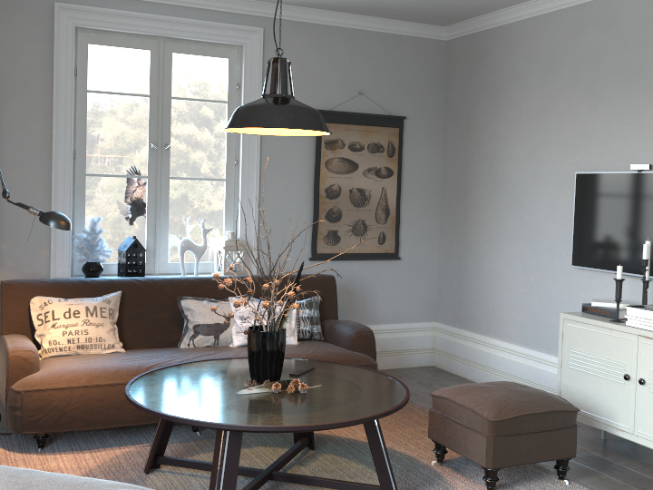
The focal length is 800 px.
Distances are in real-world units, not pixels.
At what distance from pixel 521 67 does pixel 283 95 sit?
104 inches

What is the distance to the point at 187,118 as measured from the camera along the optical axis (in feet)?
18.6

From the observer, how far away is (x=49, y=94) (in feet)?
17.1

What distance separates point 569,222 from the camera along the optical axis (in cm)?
522

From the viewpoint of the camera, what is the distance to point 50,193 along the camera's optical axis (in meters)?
5.27

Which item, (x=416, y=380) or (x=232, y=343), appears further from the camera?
(x=416, y=380)

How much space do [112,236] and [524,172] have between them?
2.89 m

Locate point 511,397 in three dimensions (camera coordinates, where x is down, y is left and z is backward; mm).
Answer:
(733, -891, -3871)

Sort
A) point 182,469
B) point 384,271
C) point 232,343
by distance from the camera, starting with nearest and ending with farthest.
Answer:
point 182,469 < point 232,343 < point 384,271

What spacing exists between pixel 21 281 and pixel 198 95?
1825 millimetres

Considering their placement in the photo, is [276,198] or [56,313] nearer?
[56,313]

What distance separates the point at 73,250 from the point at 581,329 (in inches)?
129

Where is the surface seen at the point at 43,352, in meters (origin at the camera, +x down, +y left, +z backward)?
(0.60, 1.57, -4.49)

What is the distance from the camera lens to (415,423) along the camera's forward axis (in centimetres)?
490

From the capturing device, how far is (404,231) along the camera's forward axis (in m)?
6.45

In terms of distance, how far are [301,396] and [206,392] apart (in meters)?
0.43

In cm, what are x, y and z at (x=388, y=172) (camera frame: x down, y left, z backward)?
(-57, -49, -630)

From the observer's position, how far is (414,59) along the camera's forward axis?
20.9 feet

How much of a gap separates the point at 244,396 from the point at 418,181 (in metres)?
3.33

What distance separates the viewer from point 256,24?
578 centimetres

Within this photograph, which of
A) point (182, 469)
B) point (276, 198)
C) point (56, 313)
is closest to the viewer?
point (182, 469)

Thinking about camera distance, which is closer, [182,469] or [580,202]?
[182,469]

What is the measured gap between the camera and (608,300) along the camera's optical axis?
457 cm
